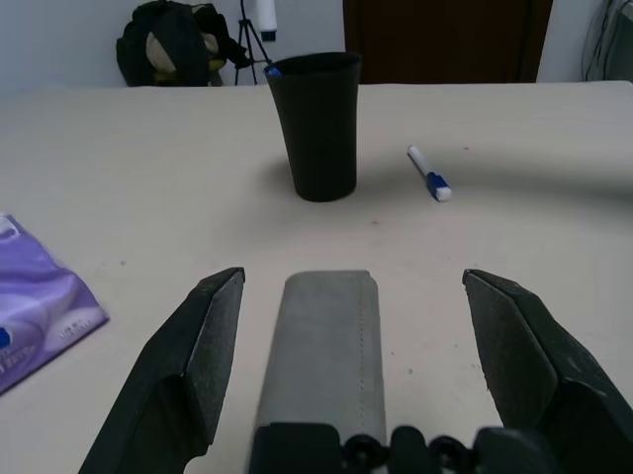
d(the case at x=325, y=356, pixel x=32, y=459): 15.8 cm
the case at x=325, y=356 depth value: 19.6 cm
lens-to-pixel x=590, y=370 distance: 7.2 cm
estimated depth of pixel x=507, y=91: 57.9 cm
